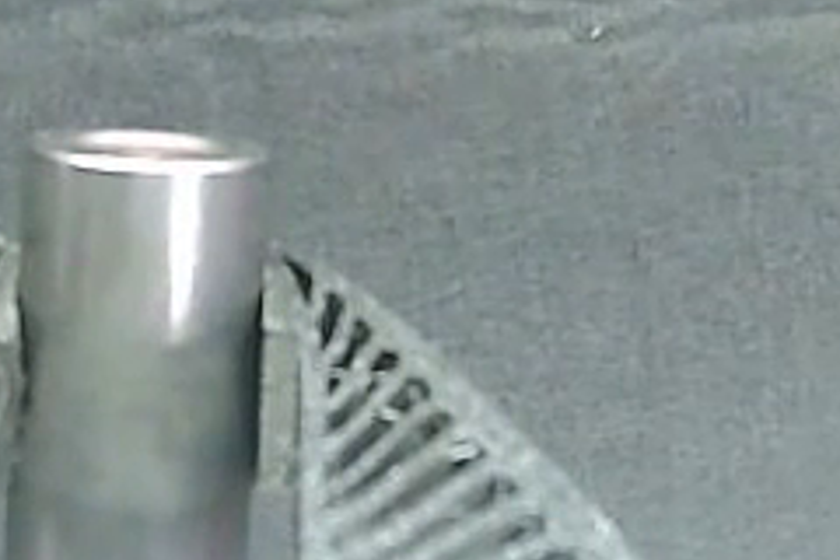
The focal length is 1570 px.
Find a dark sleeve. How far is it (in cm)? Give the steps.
Location: (145, 390)
Edge pixels: (27, 383), (262, 393)
Size in pixels = sqrt((262 - 27)^2 + (393 - 383)^2) = 235 px
Real size ≈ 1.9 cm
Distance from the camera = focal length * real size / size in pixels = 1570 * 1.9 / 235 = 12.7 cm
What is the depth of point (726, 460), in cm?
29.5
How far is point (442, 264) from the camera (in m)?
0.289
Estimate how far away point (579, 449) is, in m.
0.290
